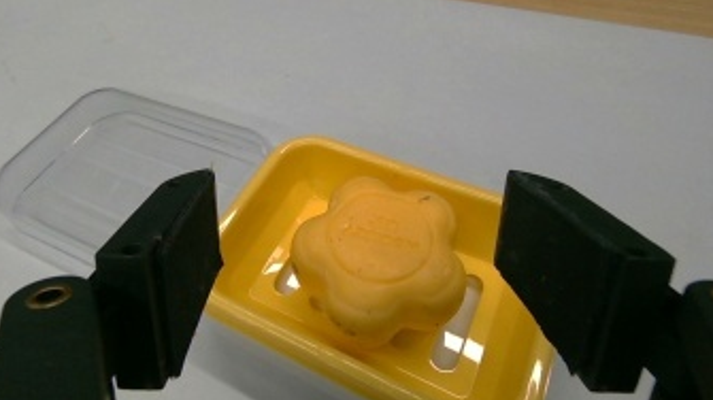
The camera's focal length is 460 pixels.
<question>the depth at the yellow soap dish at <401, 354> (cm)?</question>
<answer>17.5 cm</answer>
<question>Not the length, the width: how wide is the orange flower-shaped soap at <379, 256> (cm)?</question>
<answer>6.2 cm</answer>
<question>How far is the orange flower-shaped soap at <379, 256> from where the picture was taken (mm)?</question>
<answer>160 mm</answer>
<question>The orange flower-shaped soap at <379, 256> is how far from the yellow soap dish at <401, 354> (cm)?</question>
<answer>4.4 cm</answer>
